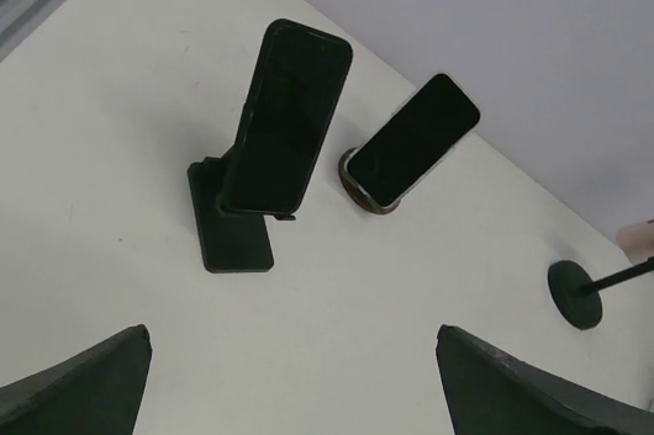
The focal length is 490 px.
Prompt: Give the horizontal offset in the image from the fingertips to the brown round stand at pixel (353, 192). Reply in plain English.
Response: From here, 0.067 m to the right.

Prompt: How far apart are the fingertips and the phone at pixel (386, 166)? Reply in plain English.
Response: Approximately 0.424 m.

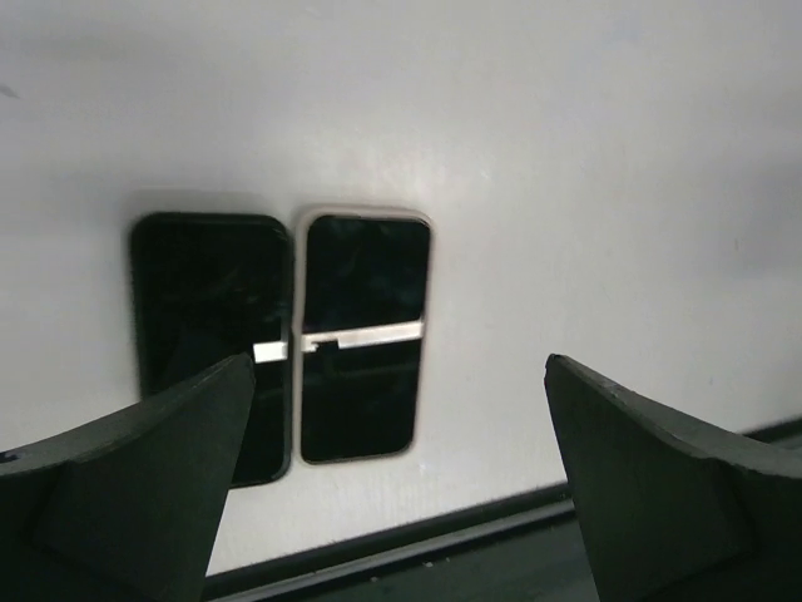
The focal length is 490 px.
Prompt: Give the horizontal offset in the image from the fingertips to the phone at pixel (209, 272). Reply in plain English.
Response: From here, 0.092 m to the left.

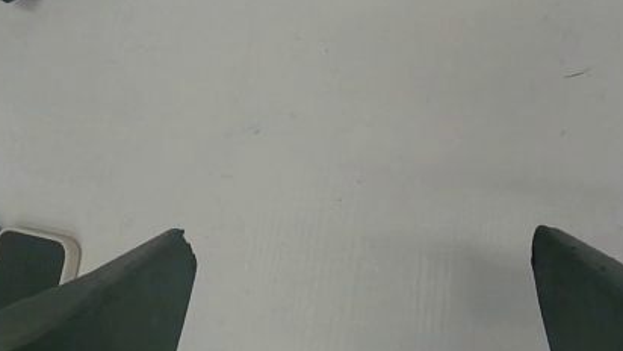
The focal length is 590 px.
Prompt: Give the horizontal offset in the image from the fingertips to the phone at pixel (30, 262). Reply in plain English.
Response: From here, 0.244 m to the left.

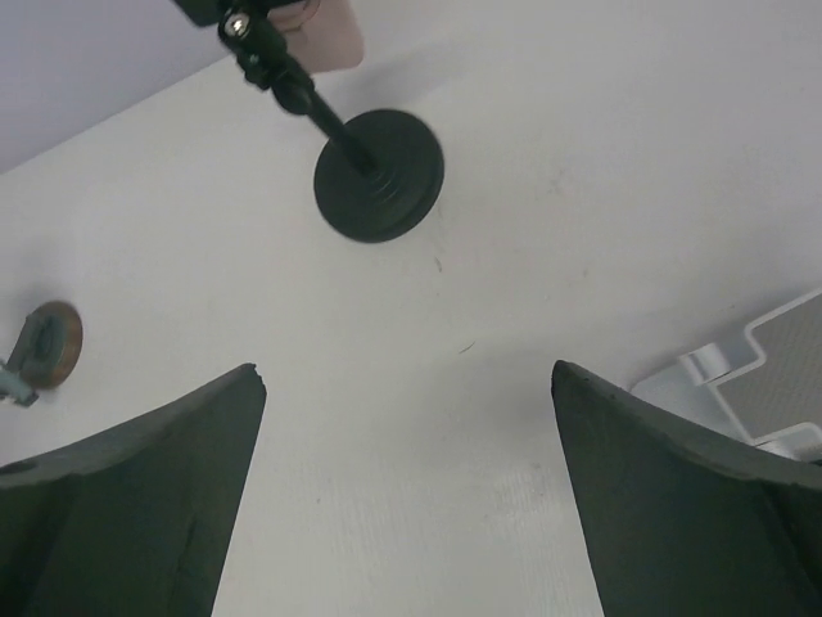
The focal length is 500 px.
Prompt: Give the horizontal offset in the image from the fingertips to the black stand at pixel (380, 166). Reply in plain English.
Response: From here, 0.024 m to the left.

